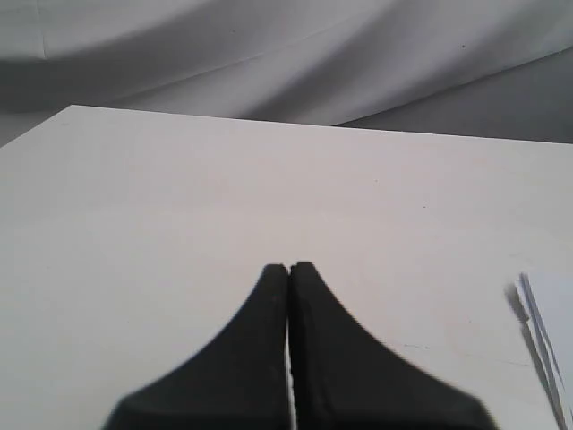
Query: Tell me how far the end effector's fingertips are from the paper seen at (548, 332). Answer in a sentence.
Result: Measured from the fingertips, the paper seen at (548, 332) is 297 mm away.
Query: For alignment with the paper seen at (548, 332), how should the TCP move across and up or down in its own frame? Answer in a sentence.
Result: In the end effector's frame, pointing the fingers straight at the paper seen at (548, 332) calls for a shift of 195 mm to the right and 141 mm down.
